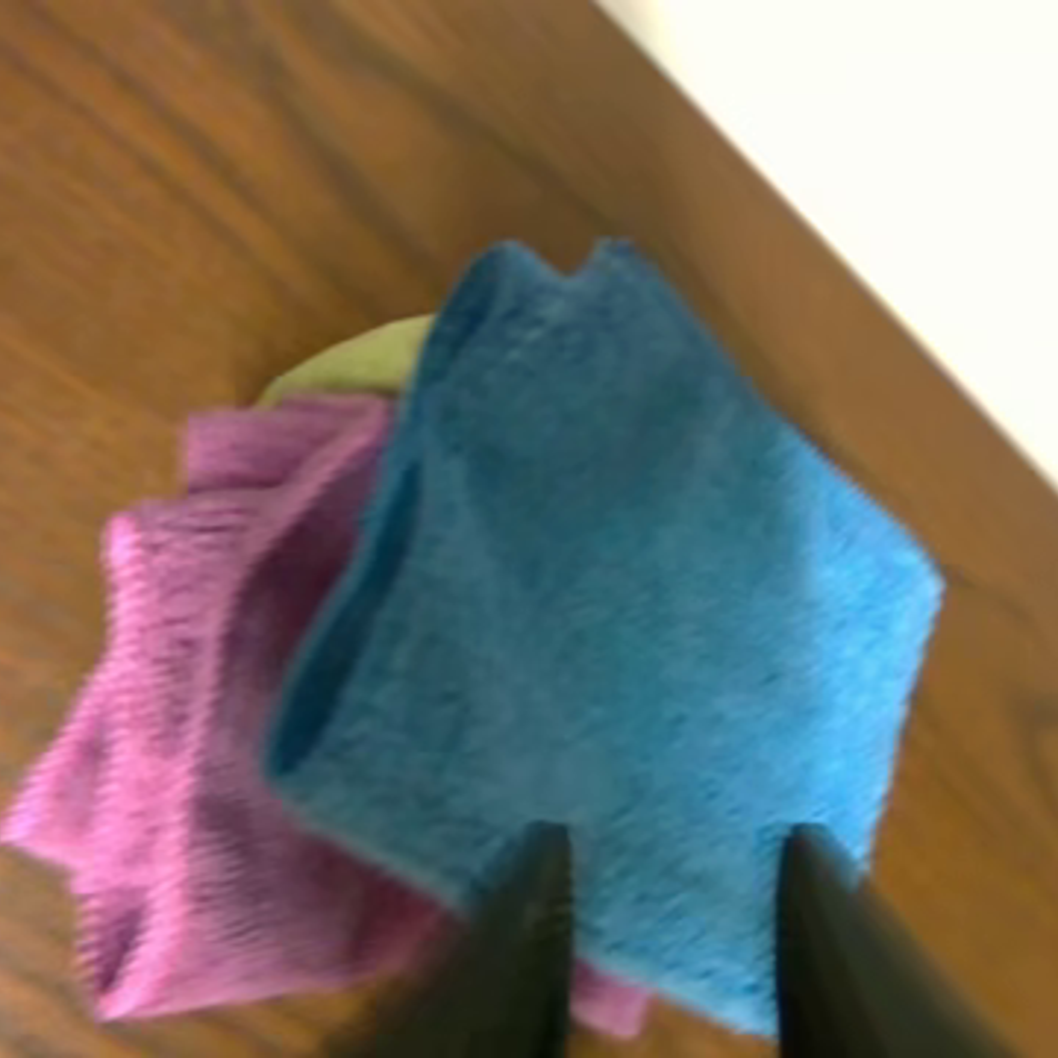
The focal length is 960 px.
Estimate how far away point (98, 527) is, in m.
0.235
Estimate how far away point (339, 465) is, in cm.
17.8
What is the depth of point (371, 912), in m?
0.193
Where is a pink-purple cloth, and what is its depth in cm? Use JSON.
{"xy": [236, 912], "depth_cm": 17.2}
